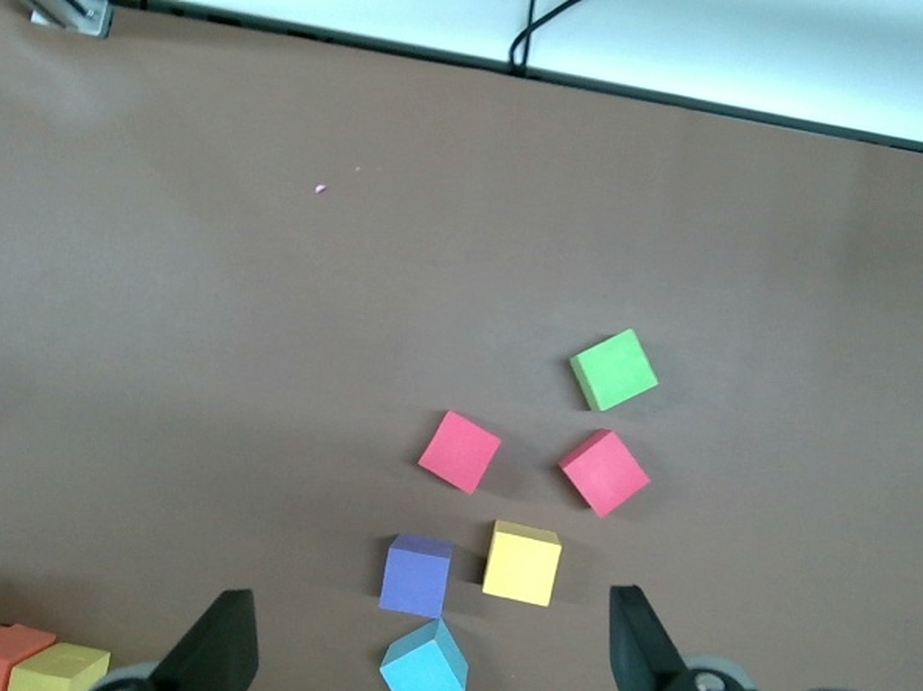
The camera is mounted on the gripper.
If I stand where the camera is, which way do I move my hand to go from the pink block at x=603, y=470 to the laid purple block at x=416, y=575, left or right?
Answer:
Left.
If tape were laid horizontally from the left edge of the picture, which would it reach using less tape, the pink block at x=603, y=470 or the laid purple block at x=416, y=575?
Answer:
The laid purple block.
